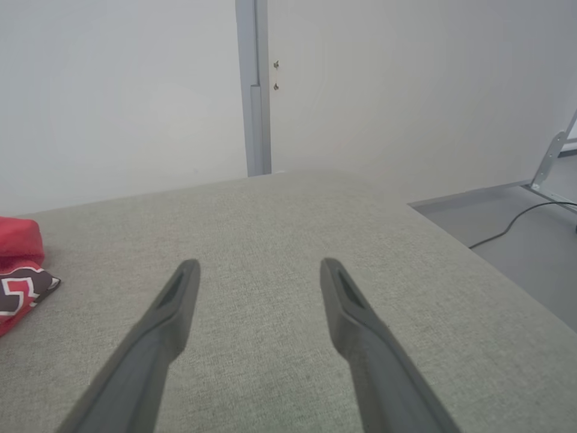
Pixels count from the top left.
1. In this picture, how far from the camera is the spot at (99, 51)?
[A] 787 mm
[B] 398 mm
B
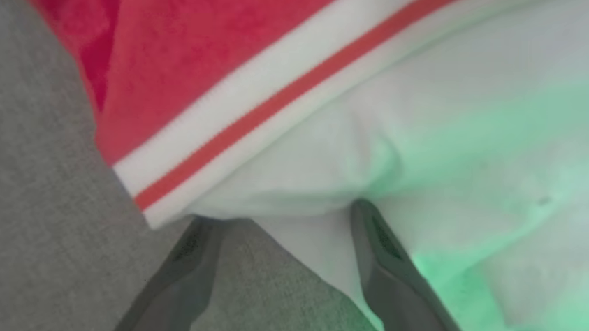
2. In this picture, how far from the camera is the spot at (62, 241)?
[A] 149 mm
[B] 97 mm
B
